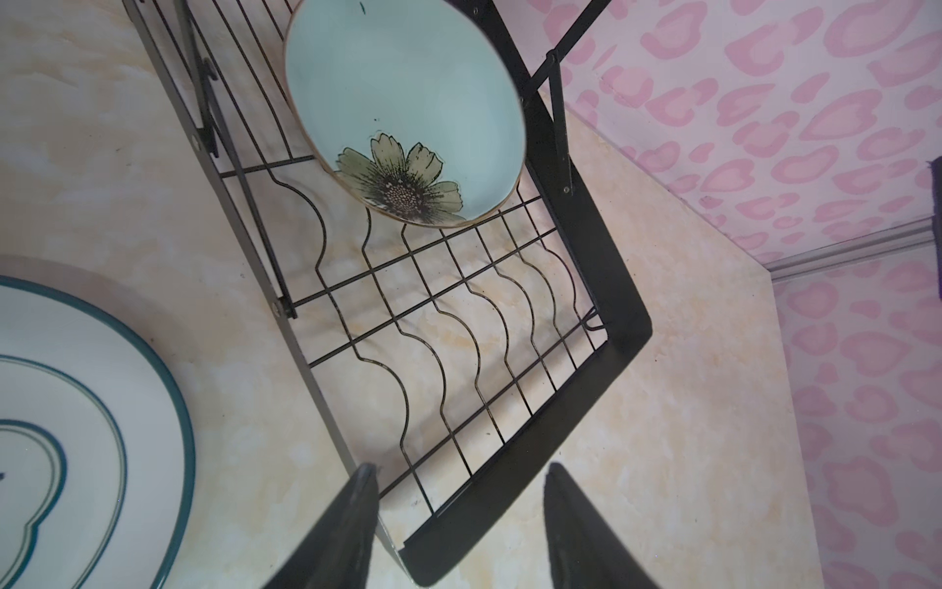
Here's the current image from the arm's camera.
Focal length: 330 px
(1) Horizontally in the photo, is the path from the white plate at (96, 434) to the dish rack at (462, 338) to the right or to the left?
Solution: right
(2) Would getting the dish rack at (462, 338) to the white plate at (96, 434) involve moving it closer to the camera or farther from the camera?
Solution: closer
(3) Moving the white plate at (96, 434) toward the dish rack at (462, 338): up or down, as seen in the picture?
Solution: up
